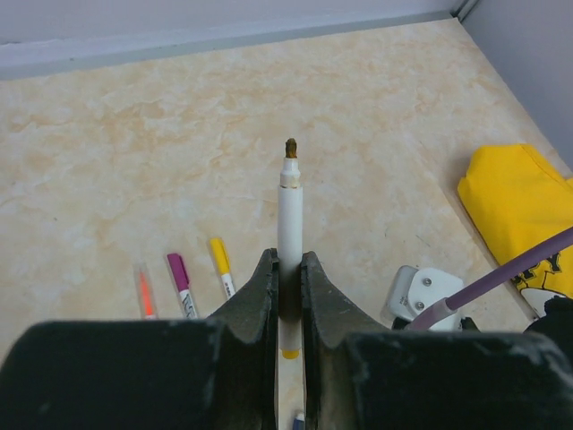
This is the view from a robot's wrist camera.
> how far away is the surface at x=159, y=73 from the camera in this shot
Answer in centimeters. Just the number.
46.2
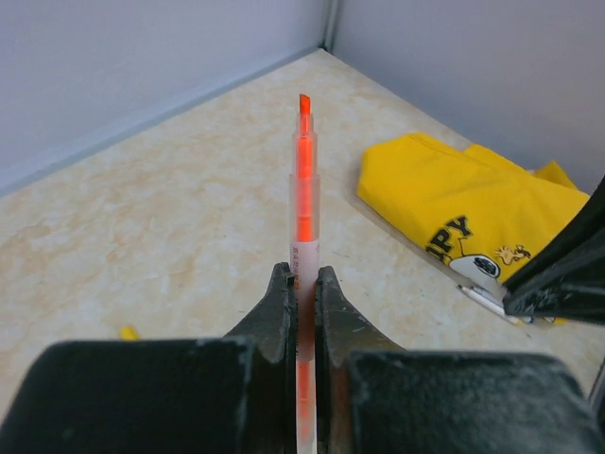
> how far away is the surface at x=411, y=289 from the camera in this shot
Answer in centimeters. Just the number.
48.4
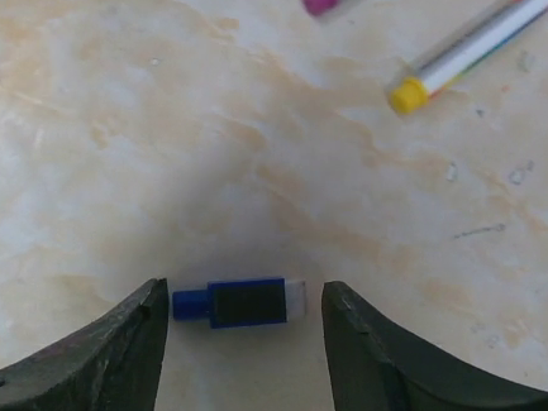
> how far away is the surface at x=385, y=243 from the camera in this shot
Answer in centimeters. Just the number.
16.2
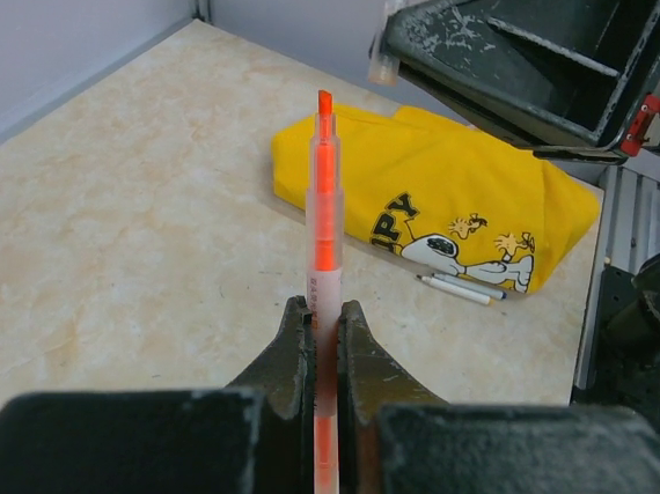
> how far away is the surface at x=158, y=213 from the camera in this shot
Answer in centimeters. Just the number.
51.3
